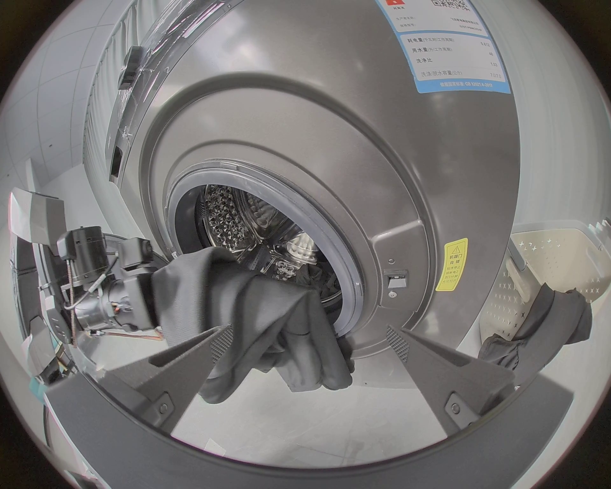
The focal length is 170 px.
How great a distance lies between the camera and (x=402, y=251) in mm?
123

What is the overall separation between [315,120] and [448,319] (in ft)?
0.748

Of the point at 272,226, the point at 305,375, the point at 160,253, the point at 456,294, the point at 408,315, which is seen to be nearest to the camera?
the point at 456,294

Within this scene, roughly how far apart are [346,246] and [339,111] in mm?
98

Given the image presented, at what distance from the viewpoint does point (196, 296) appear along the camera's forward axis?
12.0 cm

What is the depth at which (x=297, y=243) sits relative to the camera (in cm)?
57.4

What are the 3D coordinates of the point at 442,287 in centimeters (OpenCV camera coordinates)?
(12.1, 3.8, 11.9)

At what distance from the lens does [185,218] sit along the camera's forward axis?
0.234m

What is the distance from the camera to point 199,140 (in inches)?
4.95

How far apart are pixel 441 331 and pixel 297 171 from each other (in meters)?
0.238

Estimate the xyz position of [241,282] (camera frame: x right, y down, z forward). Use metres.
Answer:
(-0.060, 0.036, 0.146)

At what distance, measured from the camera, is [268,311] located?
14.6 centimetres

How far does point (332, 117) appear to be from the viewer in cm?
8.5

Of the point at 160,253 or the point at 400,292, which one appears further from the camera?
the point at 160,253

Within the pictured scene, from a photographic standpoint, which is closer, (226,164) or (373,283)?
(226,164)

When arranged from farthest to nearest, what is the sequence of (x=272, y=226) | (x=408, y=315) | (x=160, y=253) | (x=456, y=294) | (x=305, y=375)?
(x=272, y=226) → (x=160, y=253) → (x=305, y=375) → (x=408, y=315) → (x=456, y=294)

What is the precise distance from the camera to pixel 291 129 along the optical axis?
0.098m

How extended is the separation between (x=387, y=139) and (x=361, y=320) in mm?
195

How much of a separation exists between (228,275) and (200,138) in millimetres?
135

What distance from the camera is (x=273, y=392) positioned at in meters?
0.453

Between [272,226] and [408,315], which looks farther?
[272,226]

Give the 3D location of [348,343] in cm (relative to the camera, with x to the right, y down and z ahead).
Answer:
(7.0, 16.4, 24.4)

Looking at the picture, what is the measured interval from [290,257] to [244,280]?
1.506 ft
